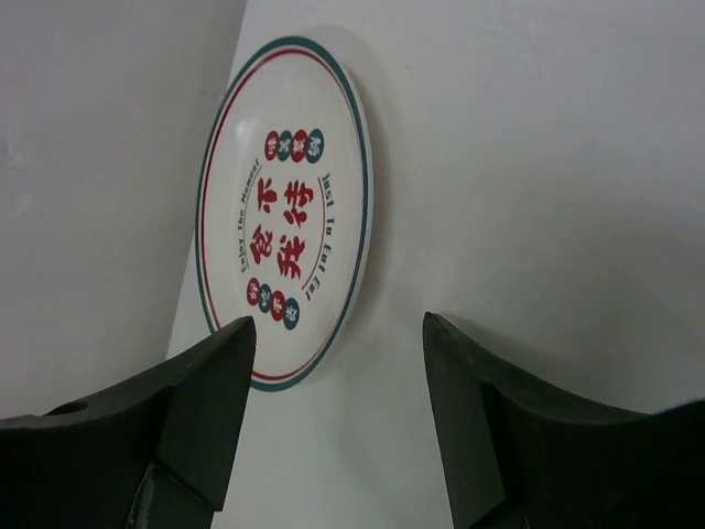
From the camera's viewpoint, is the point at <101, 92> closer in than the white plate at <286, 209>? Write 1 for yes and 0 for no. 0
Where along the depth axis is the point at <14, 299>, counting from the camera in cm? 36.0 centimetres
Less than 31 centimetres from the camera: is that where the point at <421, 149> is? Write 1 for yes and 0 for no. 1
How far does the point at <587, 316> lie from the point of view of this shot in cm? 11.8 centimetres
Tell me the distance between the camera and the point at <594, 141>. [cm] 11.8 centimetres
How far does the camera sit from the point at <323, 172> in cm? 20.3 centimetres
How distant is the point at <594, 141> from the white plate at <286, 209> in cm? 14.7 centimetres
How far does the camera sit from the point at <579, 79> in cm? 12.2 centimetres
